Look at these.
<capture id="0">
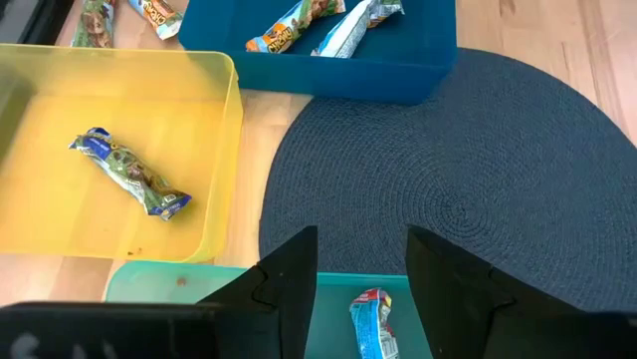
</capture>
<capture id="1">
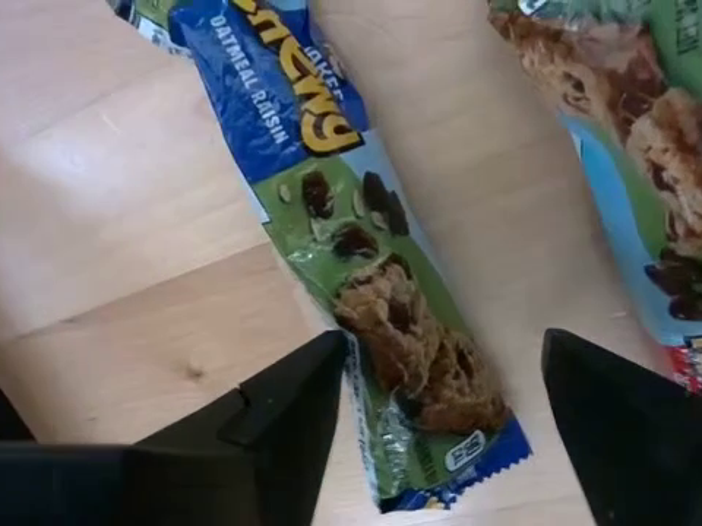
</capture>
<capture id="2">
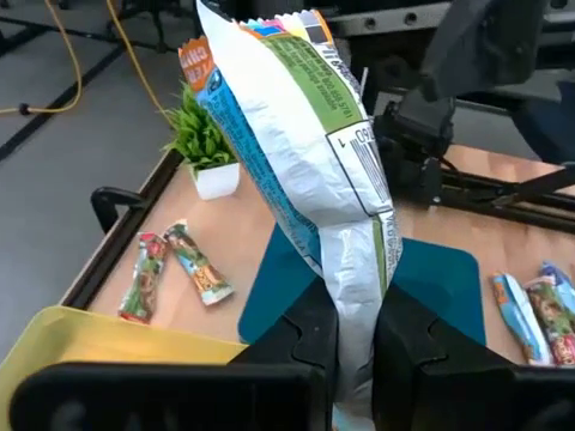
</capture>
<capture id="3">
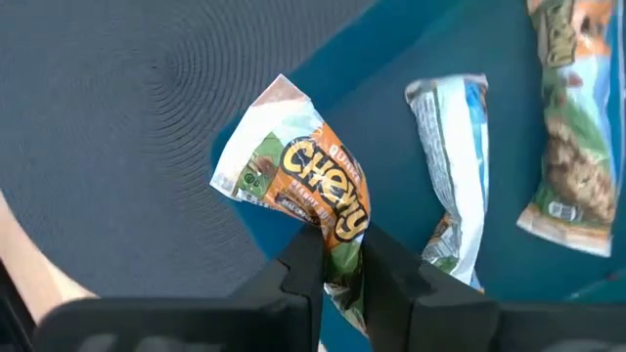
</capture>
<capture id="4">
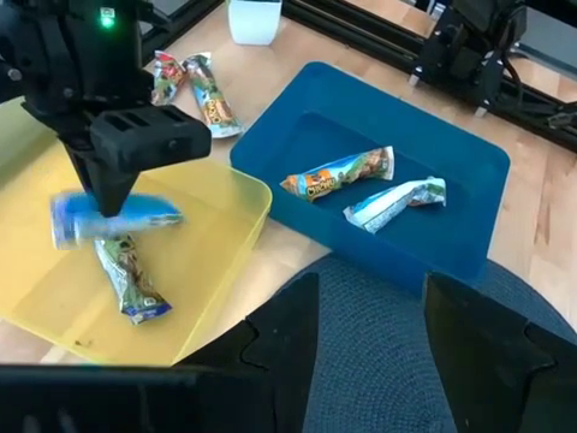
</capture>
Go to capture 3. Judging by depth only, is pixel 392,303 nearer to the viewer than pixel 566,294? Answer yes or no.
yes

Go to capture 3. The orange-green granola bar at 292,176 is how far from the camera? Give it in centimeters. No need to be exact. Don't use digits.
nine centimetres

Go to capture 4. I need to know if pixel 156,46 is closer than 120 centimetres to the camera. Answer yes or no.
yes

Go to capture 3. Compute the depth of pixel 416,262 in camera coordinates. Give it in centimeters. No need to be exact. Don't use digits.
seven centimetres

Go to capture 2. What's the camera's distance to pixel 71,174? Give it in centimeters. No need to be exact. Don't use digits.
one hundred eighty-five centimetres

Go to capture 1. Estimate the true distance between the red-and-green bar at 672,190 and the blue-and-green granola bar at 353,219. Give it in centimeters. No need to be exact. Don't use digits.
six centimetres

